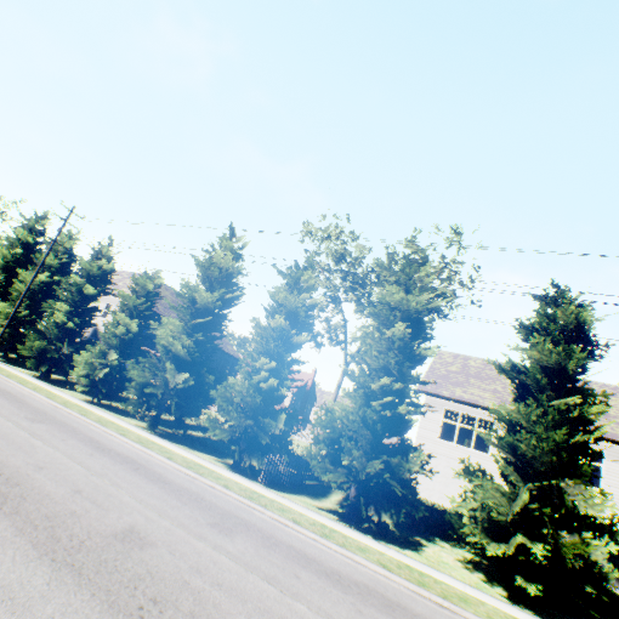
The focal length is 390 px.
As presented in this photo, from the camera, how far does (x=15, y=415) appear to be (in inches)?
464

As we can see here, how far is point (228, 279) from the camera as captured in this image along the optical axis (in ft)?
72.5

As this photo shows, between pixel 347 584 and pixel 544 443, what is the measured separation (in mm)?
8236

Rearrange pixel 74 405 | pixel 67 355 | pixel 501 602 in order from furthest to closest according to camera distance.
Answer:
pixel 67 355
pixel 74 405
pixel 501 602

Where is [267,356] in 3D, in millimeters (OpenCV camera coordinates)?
(-2061, 2269, 18587)

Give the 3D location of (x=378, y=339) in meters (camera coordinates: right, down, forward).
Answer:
(2.88, 1.29, 16.93)

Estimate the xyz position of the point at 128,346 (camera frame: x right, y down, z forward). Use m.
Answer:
(-11.39, 2.35, 23.50)

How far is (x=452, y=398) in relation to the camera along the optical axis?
24555mm

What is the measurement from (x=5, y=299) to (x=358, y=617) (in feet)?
122

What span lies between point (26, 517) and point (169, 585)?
2447mm

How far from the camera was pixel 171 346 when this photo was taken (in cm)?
2013

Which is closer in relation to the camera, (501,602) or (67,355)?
(501,602)

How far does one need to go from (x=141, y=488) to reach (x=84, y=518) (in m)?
3.08

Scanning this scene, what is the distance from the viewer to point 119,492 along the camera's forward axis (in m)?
8.41

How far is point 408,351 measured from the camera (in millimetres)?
16368

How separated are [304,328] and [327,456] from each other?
20.3 ft

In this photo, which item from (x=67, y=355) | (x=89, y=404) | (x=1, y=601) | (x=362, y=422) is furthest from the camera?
(x=67, y=355)

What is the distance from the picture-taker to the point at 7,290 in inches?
1190

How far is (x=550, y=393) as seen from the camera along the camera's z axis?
13999mm

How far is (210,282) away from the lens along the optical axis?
72.4 ft

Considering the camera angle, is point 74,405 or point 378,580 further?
point 74,405

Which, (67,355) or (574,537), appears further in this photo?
(67,355)

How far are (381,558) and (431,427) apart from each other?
14.5 metres
